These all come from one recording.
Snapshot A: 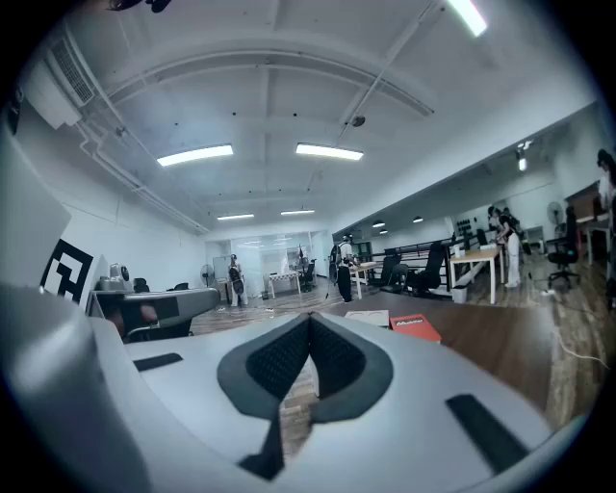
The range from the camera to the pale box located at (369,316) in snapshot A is 0.7 meters.
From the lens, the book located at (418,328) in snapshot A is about 0.5 meters away.
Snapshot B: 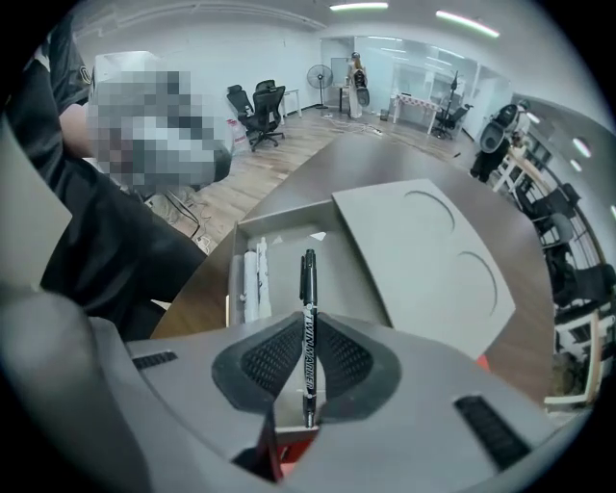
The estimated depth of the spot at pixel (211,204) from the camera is 1.5 meters.
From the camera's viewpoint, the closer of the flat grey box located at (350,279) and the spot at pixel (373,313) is the spot at pixel (373,313).
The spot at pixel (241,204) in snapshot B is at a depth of 1.4 meters.
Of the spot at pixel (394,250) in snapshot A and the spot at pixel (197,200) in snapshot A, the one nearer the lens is the spot at pixel (394,250) in snapshot A.
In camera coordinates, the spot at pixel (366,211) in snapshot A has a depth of 4.0 meters.
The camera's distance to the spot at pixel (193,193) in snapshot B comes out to 1.7 meters.
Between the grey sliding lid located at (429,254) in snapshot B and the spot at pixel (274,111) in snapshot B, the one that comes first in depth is the grey sliding lid located at (429,254) in snapshot B.
